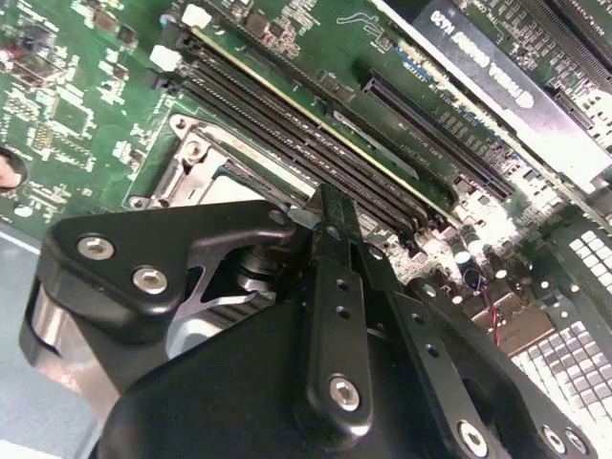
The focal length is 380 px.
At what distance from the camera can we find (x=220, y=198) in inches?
7.72

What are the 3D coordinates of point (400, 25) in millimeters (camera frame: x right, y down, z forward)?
(24, -50, 93)

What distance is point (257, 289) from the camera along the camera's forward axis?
0.362 feet

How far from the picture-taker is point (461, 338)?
100 millimetres

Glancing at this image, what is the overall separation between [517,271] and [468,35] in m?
0.165

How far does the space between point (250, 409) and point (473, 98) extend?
93 mm

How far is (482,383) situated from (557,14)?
144 millimetres

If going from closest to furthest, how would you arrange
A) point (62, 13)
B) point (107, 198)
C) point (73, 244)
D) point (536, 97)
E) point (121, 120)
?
1. point (73, 244)
2. point (536, 97)
3. point (62, 13)
4. point (121, 120)
5. point (107, 198)

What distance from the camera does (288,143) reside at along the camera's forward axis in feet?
0.608

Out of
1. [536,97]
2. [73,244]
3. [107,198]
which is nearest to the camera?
[73,244]

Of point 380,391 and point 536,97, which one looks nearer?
point 380,391

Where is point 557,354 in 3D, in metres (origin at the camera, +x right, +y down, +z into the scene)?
(0.128, 0.064, 0.190)

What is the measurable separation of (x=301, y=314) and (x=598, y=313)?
17.1cm

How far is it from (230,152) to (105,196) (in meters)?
0.079

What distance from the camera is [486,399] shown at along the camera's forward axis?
9.1cm

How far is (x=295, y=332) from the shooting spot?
0.264 feet

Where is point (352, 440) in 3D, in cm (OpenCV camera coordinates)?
(0.7, 3.3, 5.9)

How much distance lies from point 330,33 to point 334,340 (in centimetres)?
13.3

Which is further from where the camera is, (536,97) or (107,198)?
(107,198)

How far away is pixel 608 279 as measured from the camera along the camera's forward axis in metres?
0.167

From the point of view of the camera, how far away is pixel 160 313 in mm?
67

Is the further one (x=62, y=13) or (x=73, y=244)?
(x=62, y=13)

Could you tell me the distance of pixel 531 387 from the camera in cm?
8.8
